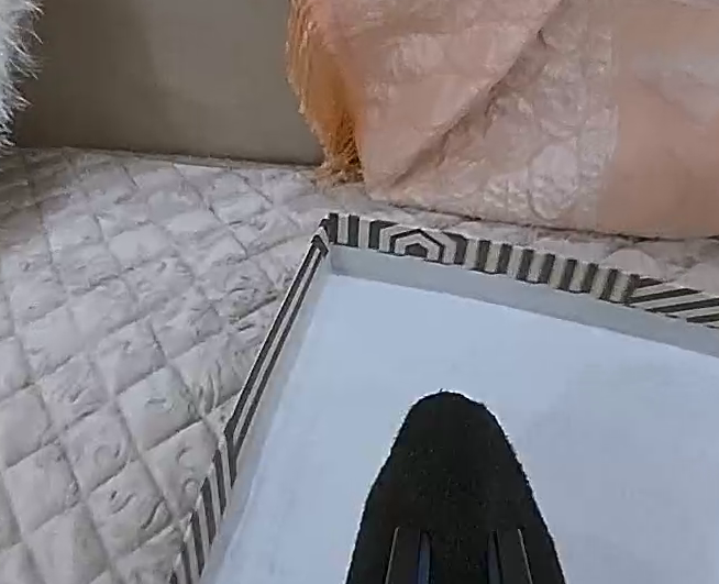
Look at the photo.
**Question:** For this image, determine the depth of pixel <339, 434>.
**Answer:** 27.2 cm

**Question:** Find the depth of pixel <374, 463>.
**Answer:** 26.3 cm

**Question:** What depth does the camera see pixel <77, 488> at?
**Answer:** 25.9 cm

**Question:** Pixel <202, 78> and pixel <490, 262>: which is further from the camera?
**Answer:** pixel <202, 78>

